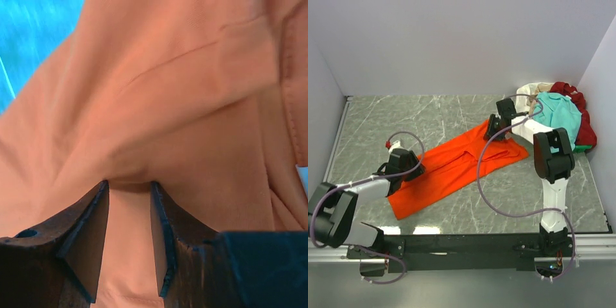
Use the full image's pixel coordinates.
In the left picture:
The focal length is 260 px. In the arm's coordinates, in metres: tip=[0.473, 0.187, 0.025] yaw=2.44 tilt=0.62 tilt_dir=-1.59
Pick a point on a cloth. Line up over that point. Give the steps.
Cloth: at (185, 97)
Where the gripper would land: (128, 186)
Offset right in the image ≈ 0.031 m
Offset up in the image ≈ 0.055 m
Image right, in the arm's axes = (cos(yaw), sin(yaw)) = (cos(2.44), sin(2.44)) = (-0.764, 0.645)
Image up, in the arm's axes = (-sin(yaw), cos(yaw)) = (-0.645, -0.764)
Move = offset right × image right + offset up × image up = 0.031 × (-0.764, 0.645) + 0.055 × (-0.645, -0.764) = (-0.059, -0.022) m
New position = tip + move = (0.473, 0.187) + (-0.059, -0.022) = (0.414, 0.165) m
Length of the move = √((-0.059)² + (-0.022)²) = 0.063 m
Already lined up (within 0.02 m)? 0.063 ≥ 0.02, so no
